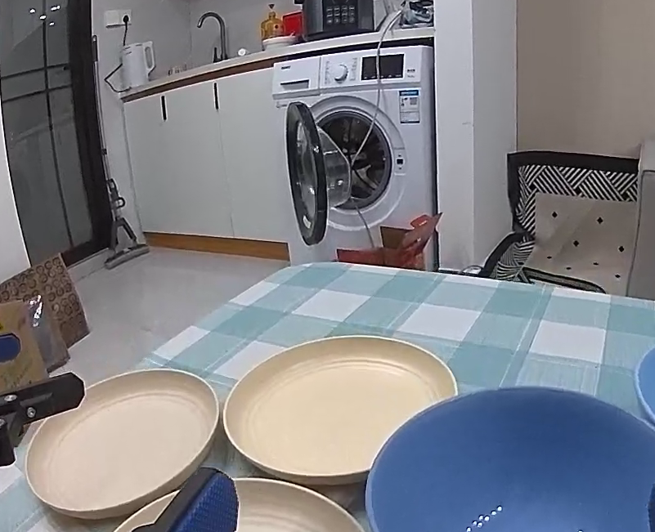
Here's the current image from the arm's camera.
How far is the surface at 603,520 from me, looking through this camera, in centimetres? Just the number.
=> 22.9
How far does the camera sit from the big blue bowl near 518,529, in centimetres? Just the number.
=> 25.6
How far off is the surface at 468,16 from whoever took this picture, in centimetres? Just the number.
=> 137.0
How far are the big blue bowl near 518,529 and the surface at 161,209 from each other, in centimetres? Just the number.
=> 263.9
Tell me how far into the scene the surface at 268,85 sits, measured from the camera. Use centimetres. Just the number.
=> 192.9
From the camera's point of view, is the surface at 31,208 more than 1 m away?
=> Yes
